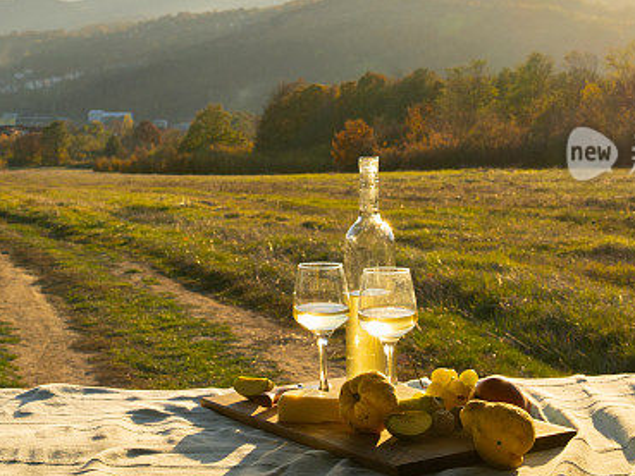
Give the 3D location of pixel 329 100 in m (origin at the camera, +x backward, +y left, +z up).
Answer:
(-19.04, -0.25, 2.88)

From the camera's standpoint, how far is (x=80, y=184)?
13.9 metres

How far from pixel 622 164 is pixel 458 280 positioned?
594 cm

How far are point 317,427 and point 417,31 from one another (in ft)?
89.5

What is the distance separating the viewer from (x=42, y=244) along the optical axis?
34.2ft

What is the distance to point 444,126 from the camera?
14765 millimetres

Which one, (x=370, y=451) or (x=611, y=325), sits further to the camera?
(x=611, y=325)

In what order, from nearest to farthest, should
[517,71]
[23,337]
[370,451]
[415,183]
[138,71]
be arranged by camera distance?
[370,451], [23,337], [415,183], [517,71], [138,71]

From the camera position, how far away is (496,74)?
19289 mm

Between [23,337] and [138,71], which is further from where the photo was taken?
[138,71]

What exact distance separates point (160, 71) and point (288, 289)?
19085mm

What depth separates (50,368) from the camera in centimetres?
640

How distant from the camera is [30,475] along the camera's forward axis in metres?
1.38

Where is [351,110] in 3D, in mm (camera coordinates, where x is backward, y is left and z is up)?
(-18733, -699, 2616)

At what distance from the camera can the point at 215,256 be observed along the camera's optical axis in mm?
8142

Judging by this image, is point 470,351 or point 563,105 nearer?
point 470,351

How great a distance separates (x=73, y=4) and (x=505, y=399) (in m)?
36.6

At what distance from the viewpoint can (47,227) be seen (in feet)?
36.8

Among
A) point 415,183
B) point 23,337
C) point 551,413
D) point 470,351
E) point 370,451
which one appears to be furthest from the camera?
point 415,183

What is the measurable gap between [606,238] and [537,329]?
3.03 m

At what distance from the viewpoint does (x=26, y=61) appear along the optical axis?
75.9 feet

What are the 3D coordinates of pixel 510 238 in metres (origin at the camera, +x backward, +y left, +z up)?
(-9.27, -1.90, 0.01)

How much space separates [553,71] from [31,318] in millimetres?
13105
